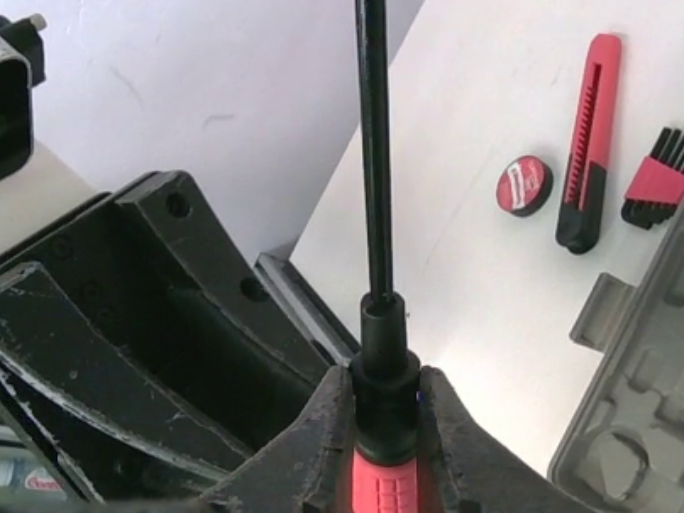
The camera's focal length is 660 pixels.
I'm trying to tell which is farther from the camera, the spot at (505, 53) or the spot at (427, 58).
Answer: spot at (427, 58)
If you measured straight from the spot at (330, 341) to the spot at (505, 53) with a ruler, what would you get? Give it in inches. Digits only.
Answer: 11.5
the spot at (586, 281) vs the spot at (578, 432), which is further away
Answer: spot at (586, 281)
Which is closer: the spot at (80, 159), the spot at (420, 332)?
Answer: spot at (420, 332)
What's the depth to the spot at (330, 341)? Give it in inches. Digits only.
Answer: 24.0
